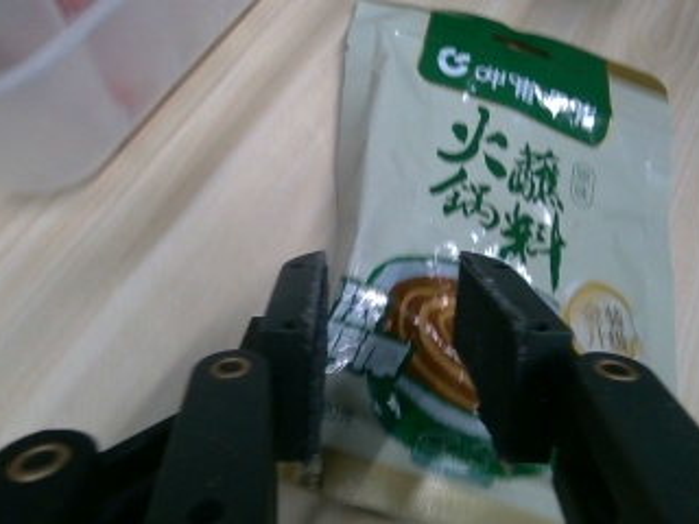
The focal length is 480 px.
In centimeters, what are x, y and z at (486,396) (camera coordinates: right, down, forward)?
(2.4, 2.4, 8.4)

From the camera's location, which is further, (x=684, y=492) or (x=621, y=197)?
(x=621, y=197)

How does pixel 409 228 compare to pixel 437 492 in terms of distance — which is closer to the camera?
pixel 437 492

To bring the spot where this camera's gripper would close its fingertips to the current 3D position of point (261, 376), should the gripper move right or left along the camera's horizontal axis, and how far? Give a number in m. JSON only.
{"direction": "left", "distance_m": 0.023}

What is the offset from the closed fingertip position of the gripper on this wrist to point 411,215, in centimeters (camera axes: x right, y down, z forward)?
(0.8, -2.1, 2.4)

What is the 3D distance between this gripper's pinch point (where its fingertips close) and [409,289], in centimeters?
1.5

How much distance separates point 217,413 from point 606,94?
7.09 inches

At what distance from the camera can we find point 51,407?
0.389 feet

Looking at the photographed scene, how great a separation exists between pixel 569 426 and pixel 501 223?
0.08m

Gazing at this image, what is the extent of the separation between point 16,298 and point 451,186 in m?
0.13

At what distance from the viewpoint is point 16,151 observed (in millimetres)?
112

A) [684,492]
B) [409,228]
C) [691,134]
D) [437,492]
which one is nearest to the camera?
[684,492]

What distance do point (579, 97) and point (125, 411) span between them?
7.00 inches

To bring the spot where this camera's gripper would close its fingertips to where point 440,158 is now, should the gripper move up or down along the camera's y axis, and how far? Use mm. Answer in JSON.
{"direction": "up", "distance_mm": 40}

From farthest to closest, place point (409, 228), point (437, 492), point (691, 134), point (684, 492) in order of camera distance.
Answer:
point (691, 134) > point (409, 228) > point (437, 492) > point (684, 492)

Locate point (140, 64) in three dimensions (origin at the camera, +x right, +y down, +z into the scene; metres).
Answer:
(-0.057, -0.054, 0.128)

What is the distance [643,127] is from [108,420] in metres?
0.20

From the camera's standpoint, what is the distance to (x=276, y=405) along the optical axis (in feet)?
0.23

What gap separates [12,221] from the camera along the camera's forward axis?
136 millimetres

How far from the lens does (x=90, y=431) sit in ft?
0.39

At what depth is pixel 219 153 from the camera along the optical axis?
6.05 inches

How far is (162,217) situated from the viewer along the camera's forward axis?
14.3cm

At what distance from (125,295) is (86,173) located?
0.123ft

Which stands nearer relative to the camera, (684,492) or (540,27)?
(684,492)

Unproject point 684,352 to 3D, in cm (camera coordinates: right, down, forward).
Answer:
(10.6, 2.9, 14.8)

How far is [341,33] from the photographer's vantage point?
0.18 metres

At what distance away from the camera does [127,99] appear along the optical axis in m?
0.13
